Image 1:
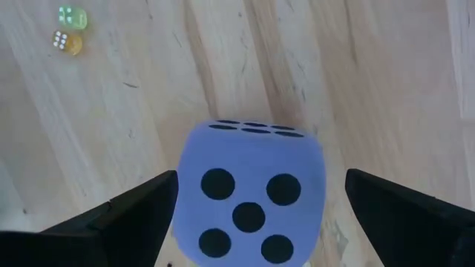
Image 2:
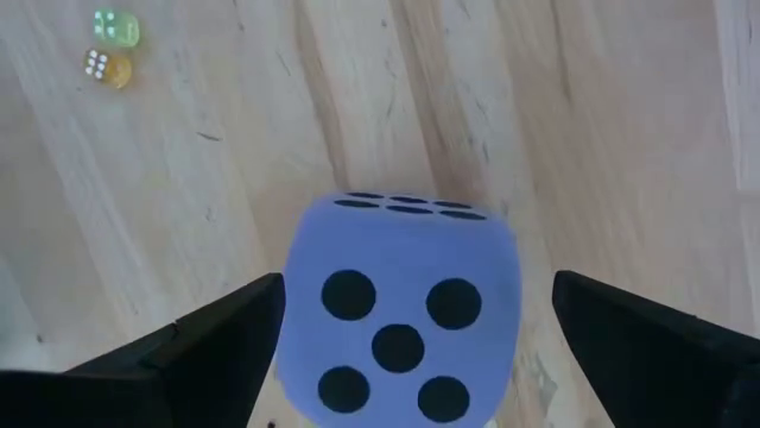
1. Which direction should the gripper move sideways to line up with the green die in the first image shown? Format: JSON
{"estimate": "left"}
